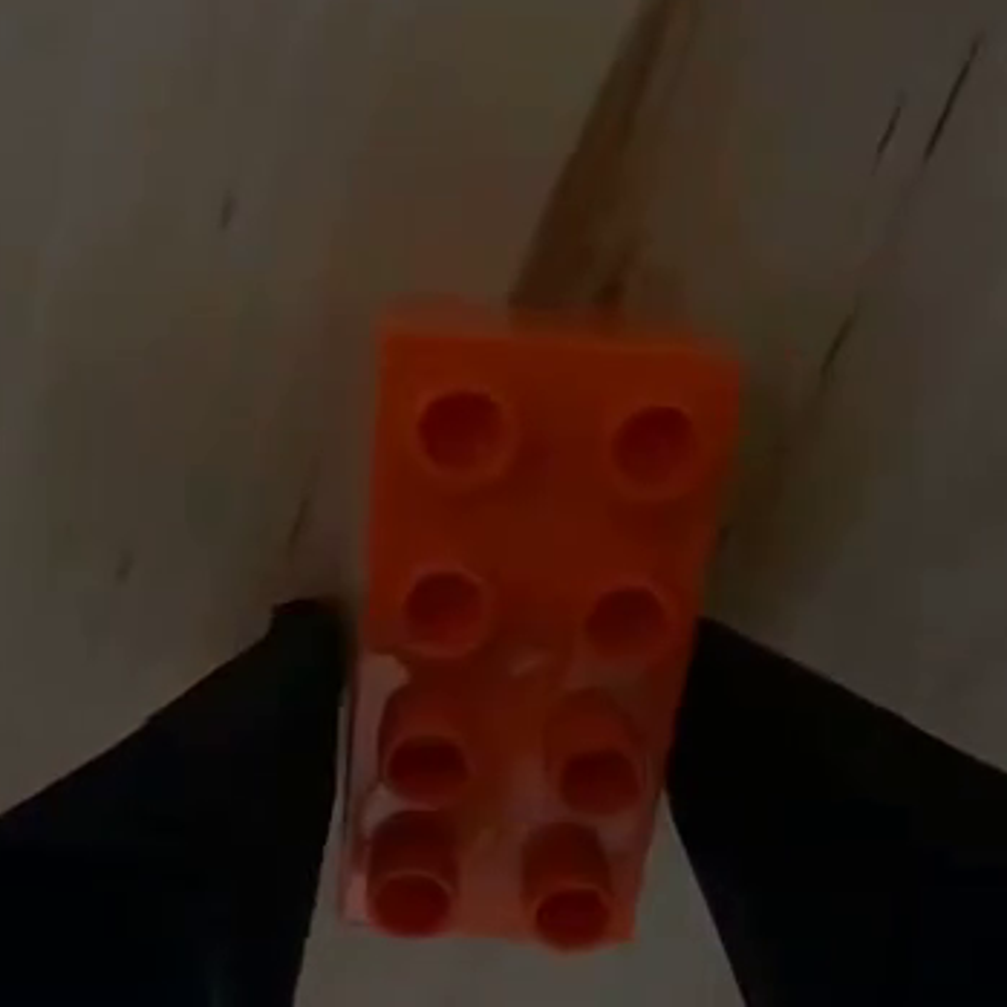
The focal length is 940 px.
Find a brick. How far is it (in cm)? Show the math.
Location: (535, 624)
Endpoints: (358, 620), (690, 642)
Size in the image = √((690 - 358)² + (642 - 620)²) = 333 px
Real size ≈ 3.1 cm
Depth = focal length · real size / size in the image = 940 · 3.1 / 333 = 8.8 cm
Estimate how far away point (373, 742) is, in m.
0.09
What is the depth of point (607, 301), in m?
0.10
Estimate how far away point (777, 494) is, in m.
0.10
